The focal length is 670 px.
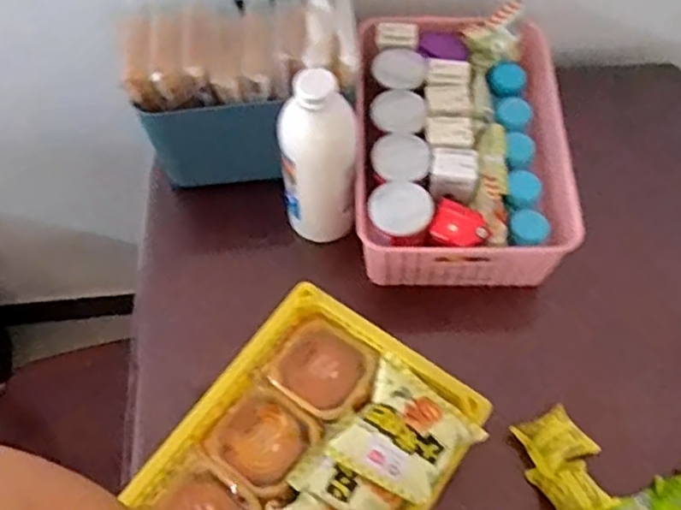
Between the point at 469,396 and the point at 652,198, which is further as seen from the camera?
the point at 652,198

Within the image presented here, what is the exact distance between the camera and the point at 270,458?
2.077 ft

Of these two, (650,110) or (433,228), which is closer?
(433,228)

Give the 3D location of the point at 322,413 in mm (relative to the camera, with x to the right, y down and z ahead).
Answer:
(-17, 153, 644)

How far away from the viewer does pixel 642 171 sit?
853mm

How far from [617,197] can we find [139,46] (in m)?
0.61

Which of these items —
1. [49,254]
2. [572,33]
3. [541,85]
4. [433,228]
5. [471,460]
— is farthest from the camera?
[49,254]

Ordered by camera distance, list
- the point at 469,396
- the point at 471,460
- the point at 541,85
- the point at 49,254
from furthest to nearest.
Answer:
the point at 49,254 > the point at 471,460 > the point at 541,85 > the point at 469,396

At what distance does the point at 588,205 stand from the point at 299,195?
0.39 m

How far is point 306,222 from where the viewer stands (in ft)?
2.57

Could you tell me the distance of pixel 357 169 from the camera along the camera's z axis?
72.3cm

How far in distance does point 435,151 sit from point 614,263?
0.31m

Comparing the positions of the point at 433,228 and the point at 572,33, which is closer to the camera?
the point at 433,228

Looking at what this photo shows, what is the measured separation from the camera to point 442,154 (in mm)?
730

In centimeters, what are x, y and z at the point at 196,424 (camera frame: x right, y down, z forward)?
(-13.4, 15.8, 62.3)

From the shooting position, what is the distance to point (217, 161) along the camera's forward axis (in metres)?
0.79

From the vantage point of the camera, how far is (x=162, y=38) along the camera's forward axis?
0.73 m

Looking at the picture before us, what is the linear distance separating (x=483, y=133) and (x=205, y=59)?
1.076 feet

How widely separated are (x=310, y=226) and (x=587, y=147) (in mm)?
388

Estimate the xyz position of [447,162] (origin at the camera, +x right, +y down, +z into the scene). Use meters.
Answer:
(0.116, -0.101, 0.727)

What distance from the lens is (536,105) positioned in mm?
803

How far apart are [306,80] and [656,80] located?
0.52m

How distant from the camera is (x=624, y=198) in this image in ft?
2.81
